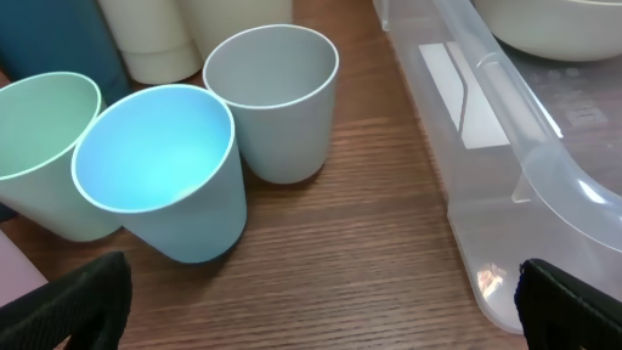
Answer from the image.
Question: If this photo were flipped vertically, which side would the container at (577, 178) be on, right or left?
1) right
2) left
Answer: 1

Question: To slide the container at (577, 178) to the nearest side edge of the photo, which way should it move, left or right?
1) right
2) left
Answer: 1

